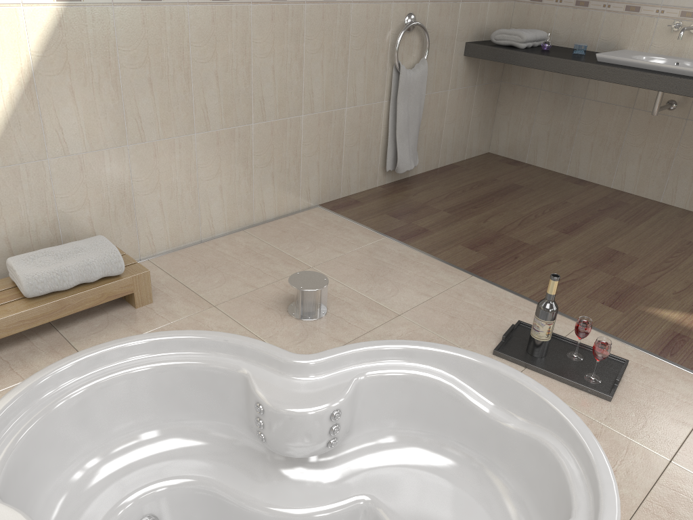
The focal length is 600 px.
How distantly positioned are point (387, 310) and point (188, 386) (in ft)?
2.58

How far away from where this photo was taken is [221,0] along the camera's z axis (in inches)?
94.6

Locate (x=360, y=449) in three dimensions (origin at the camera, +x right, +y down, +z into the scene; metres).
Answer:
(0.05, 0.68, 2.14)

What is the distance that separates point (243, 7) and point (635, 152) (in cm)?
249

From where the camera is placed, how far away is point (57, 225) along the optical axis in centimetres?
225

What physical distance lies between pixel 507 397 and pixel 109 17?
1.90m

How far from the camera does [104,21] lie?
6.92ft

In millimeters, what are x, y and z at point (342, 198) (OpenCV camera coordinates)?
(-25, -342, 3352)

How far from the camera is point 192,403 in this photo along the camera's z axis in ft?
6.95

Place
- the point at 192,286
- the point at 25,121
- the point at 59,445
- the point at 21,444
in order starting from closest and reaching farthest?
the point at 21,444
the point at 59,445
the point at 25,121
the point at 192,286

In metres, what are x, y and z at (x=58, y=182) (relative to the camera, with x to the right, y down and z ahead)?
(-1.05, -0.28, 2.20)

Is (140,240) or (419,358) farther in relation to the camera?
(140,240)

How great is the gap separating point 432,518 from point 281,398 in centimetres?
63

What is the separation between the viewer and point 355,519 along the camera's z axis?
2.01m

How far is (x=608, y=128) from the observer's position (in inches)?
146

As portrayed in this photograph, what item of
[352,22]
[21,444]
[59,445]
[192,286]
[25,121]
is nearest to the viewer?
[21,444]

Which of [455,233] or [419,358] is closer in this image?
[419,358]

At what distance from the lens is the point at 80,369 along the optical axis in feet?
6.31

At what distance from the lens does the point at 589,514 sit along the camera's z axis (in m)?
1.57

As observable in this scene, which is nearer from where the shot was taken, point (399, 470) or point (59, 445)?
point (59, 445)

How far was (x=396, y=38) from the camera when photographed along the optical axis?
321 centimetres

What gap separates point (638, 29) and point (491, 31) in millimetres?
854

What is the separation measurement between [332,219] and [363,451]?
130 centimetres
